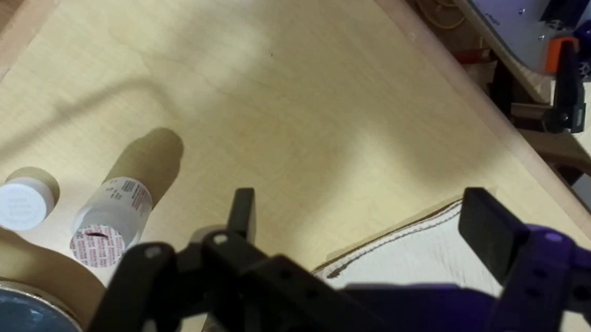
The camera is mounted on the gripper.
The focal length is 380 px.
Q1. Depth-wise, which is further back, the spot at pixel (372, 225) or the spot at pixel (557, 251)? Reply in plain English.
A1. The farther one is the spot at pixel (372, 225).

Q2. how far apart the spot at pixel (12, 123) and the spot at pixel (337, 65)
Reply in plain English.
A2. Roughly 11.5 inches.

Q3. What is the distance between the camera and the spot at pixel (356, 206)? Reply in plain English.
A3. 16.1 inches from the camera.

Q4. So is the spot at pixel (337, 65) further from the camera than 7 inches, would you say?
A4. yep

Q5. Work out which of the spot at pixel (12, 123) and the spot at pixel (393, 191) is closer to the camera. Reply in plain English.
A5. It looks like the spot at pixel (12, 123) is nearer.

